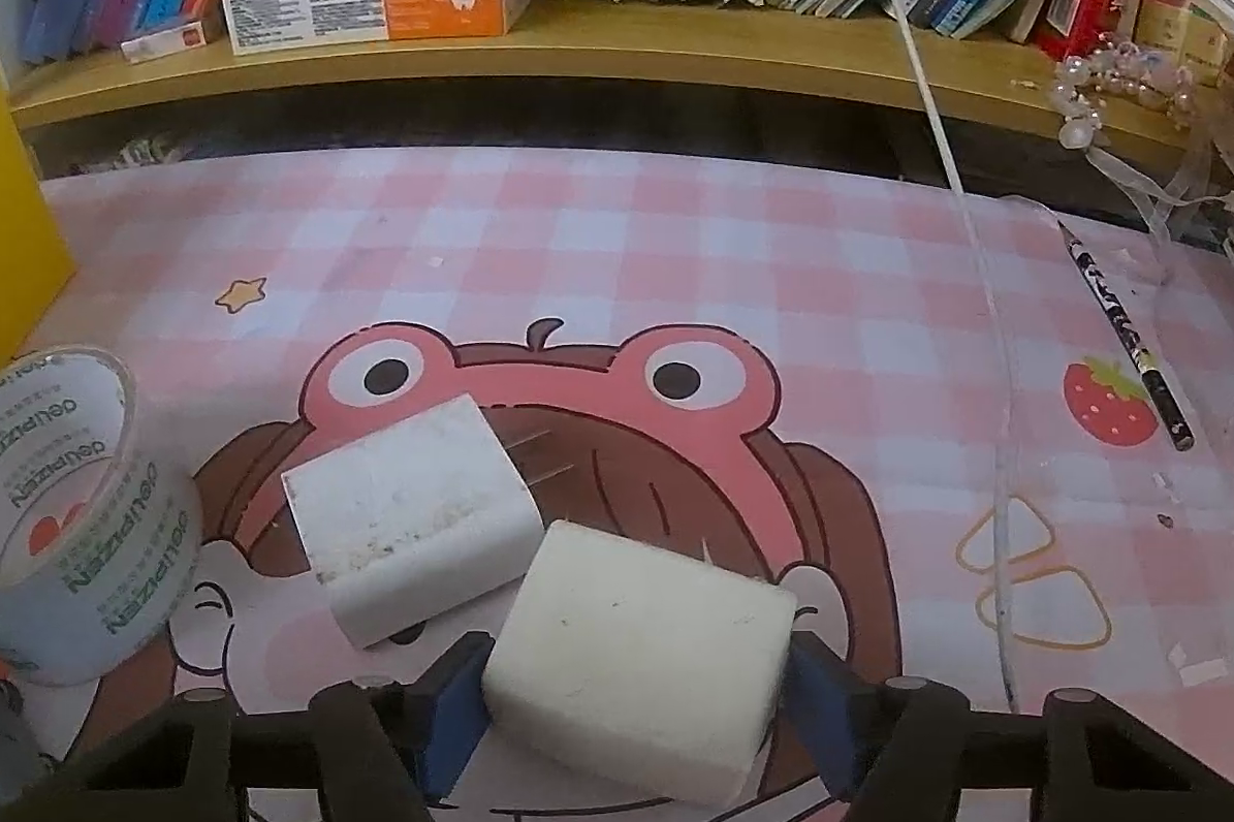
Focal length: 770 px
### From this photo, how wide is the white foam block at <635, 664>?
a) 2.0 in b) 4.4 in
a)

### Checking: how far is the bookshelf at <990, 82> from the white foam block at <635, 664>?
a) 12.3 in b) 7.6 in c) 19.9 in d) 32.3 in
a)

### How far away does the white foam block at <635, 664> sit from the point where this was shot?
a) 5.4 in b) 2.6 in c) 1.2 in
a)

